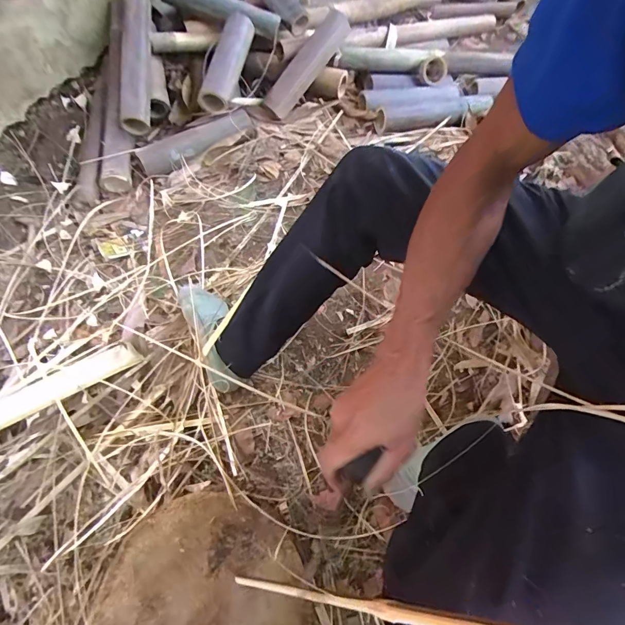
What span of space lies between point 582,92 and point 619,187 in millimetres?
186

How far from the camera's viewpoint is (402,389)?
38.3 cm

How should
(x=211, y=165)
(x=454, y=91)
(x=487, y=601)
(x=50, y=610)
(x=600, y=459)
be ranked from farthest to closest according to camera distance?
(x=454, y=91) → (x=211, y=165) → (x=50, y=610) → (x=600, y=459) → (x=487, y=601)

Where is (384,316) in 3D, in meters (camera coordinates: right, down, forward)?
(0.157, 0.010, 0.856)

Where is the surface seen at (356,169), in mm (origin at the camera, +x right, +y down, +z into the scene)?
(61, -202, 552)

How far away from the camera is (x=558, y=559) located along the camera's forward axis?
27.1 cm

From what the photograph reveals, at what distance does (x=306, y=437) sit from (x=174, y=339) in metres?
0.33

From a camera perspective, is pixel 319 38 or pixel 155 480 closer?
pixel 155 480

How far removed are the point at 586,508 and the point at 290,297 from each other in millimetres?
477

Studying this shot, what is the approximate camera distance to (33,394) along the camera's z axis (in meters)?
0.68

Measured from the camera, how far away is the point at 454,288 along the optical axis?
39.2 centimetres

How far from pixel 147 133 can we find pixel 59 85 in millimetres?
263

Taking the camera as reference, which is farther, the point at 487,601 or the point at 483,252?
the point at 483,252

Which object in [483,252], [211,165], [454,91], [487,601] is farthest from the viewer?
[454,91]

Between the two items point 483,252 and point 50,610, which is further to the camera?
point 50,610

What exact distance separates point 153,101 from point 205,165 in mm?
205

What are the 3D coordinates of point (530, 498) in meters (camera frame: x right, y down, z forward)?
(0.168, 0.143, 0.301)

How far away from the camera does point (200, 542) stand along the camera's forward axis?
485mm

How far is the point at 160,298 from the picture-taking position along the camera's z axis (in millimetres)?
851

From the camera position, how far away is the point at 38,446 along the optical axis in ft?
2.26

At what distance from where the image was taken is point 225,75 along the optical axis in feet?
3.67

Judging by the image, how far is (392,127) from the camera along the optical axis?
113.9 centimetres

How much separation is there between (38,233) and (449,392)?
0.99 m
